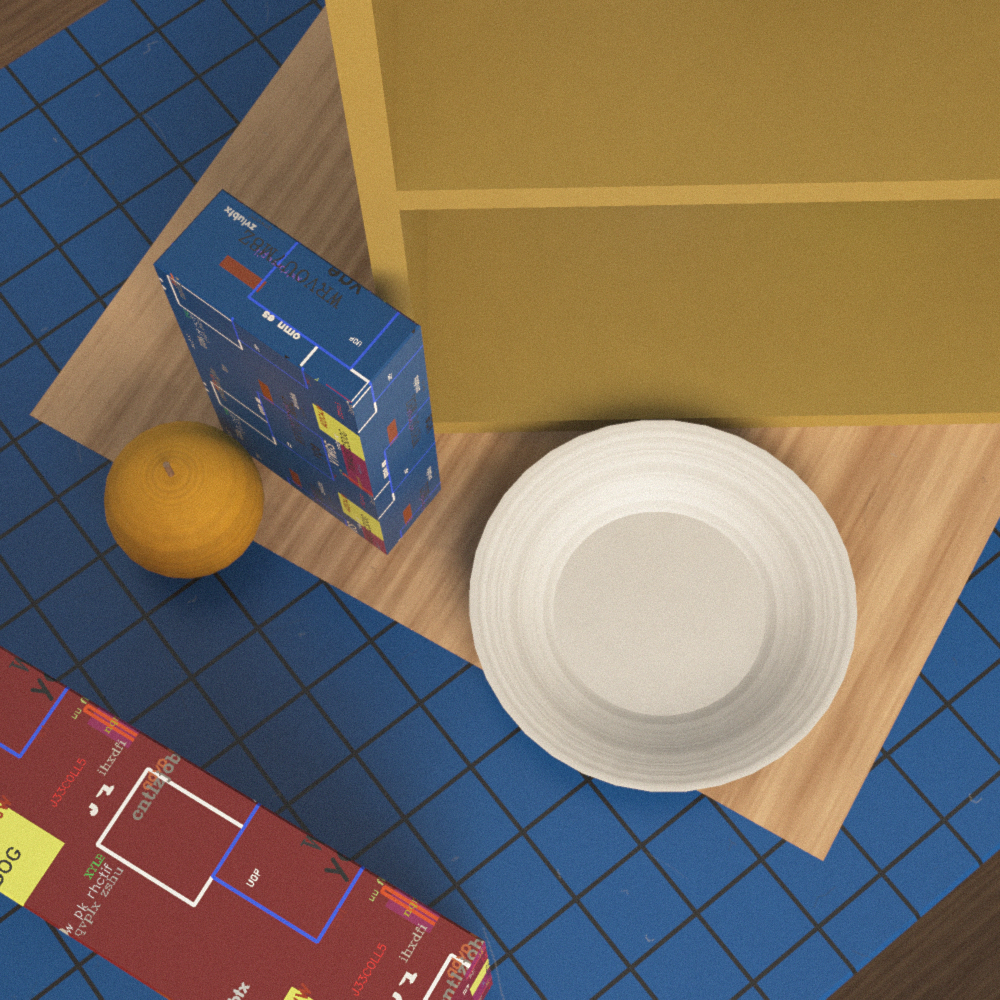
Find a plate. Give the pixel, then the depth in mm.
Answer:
(663, 606), 715 mm

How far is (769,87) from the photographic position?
567 mm

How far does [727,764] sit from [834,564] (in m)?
0.093

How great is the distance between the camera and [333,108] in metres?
0.802

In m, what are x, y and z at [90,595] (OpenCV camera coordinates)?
(-0.169, 0.039, 0.725)

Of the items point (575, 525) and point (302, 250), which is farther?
point (575, 525)

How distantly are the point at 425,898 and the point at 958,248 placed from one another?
1.170ft

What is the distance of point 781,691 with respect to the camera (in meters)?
0.694

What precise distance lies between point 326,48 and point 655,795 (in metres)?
0.375

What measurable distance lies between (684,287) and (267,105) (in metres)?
0.211

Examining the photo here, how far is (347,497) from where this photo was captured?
0.690 metres

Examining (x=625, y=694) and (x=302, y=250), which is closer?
(x=302, y=250)

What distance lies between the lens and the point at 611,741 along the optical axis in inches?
27.07

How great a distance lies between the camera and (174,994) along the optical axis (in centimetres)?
51.9

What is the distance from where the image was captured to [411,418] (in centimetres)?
64.2

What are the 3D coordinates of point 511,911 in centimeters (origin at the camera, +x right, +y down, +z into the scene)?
(0.4, 15.9, 67.9)

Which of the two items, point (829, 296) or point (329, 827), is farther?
point (829, 296)

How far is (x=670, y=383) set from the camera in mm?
740
